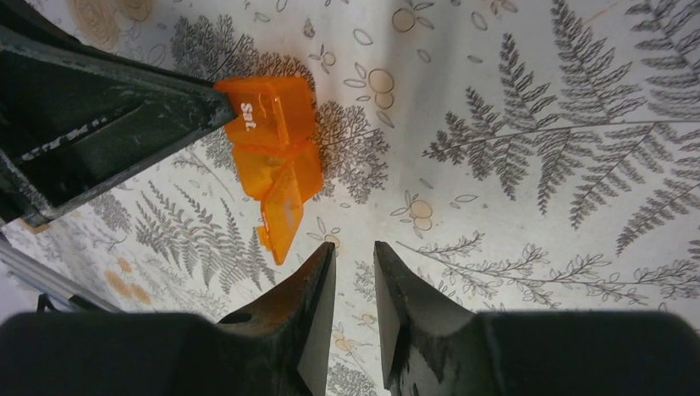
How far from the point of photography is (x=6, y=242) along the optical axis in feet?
1.84

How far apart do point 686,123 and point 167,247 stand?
0.33 metres

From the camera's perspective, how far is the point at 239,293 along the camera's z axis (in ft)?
0.95

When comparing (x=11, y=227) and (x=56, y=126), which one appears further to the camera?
(x=11, y=227)

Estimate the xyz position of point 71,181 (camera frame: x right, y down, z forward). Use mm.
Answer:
(-112, -7, 148)

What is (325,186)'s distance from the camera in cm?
19.0

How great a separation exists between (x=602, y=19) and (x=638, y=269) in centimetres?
9.2

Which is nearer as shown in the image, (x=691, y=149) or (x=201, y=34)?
(x=691, y=149)

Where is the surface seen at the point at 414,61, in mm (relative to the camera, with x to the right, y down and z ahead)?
(24, -52, 138)

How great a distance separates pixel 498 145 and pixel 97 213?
1.160 feet

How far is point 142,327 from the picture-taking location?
0.03m

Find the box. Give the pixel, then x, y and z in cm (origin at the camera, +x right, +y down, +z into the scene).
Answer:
[268,123], at (-3.4, -3.1, 15.5)

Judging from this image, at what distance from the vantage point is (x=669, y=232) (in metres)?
0.12

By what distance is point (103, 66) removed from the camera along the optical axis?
14.0 centimetres

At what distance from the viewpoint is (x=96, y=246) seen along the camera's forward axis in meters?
0.38

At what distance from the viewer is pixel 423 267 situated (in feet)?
0.61

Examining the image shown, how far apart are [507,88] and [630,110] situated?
0.124 feet

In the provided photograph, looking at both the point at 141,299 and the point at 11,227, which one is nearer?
the point at 141,299
